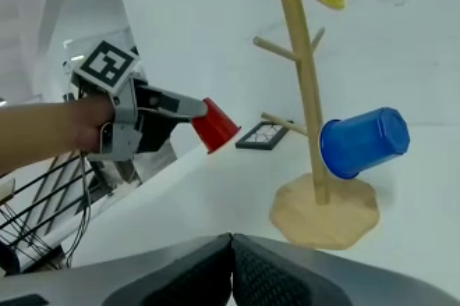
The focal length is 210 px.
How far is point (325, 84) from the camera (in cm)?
50.7
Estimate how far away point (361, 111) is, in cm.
47.8
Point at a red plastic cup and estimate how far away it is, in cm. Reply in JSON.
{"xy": [215, 128], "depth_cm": 32.5}
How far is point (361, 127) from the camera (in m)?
0.188
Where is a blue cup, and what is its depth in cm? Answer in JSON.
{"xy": [354, 145], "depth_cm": 19.6}
